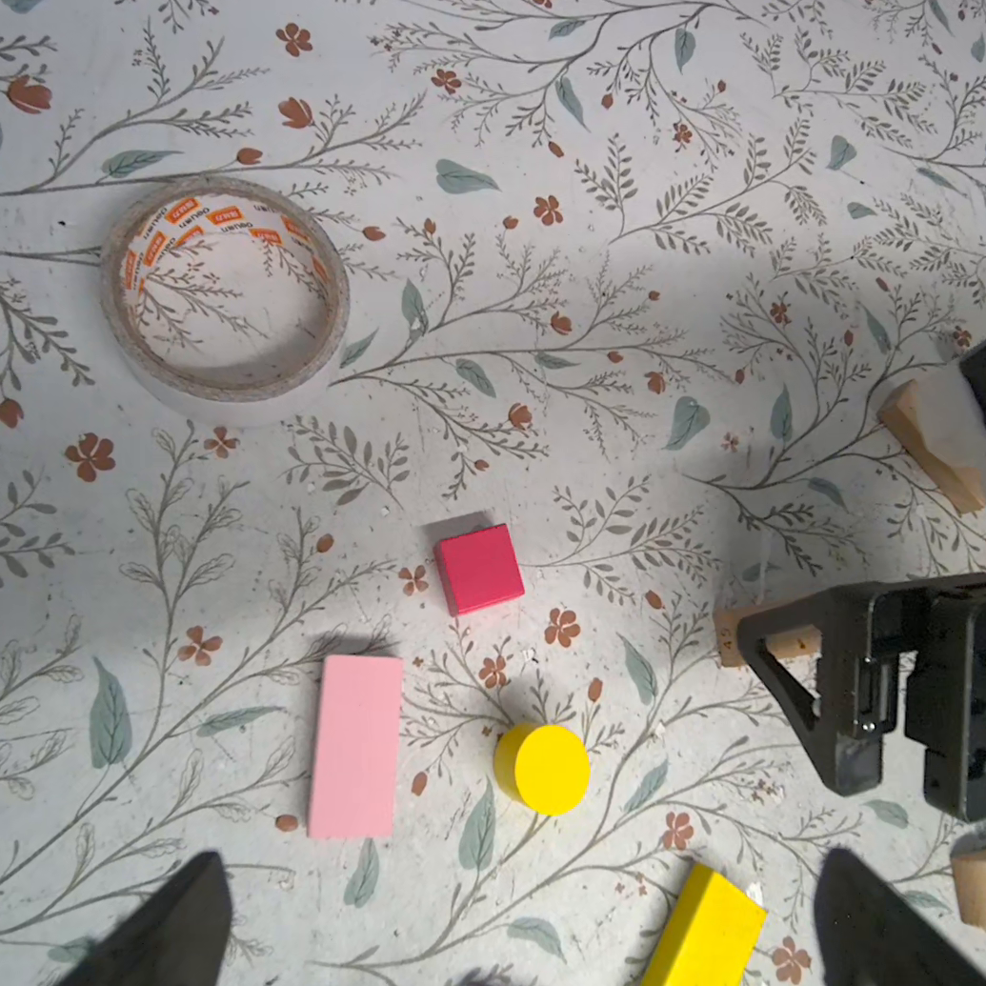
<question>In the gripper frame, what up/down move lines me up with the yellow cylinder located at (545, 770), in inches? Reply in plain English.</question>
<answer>The up/down offset of the yellow cylinder located at (545, 770) from the tool axis, in the end effector's frame, is 3.8in down.</answer>
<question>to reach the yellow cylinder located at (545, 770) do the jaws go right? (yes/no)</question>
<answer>yes</answer>
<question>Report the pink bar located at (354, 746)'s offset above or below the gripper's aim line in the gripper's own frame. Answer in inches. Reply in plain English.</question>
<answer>The TCP, moving up or down in the gripper frame to center on the pink bar located at (354, 746), needs to go 3.4in down.</answer>
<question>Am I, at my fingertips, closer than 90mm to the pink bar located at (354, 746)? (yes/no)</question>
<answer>no</answer>
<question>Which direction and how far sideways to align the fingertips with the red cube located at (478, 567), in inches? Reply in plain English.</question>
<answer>Centering the tool tip on the red cube located at (478, 567) calls for a sideways translation of 0.6in to the left.</answer>
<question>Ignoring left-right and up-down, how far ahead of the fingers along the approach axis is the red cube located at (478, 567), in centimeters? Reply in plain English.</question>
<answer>To be level with the red cube located at (478, 567), the gripper must still advance 16.8cm.</answer>
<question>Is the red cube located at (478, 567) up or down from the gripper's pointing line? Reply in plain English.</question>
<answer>For pointing at the red cube located at (478, 567), the required vertical shift in gripper coordinates is down.</answer>
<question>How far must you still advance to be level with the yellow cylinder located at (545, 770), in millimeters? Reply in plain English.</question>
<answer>Moving straight along its axis, the tool tip reaches the level of the yellow cylinder located at (545, 770) after 114mm.</answer>
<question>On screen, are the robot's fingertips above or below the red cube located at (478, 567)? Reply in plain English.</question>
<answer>The robot's fingertips appear below the red cube located at (478, 567) in the photo.</answer>
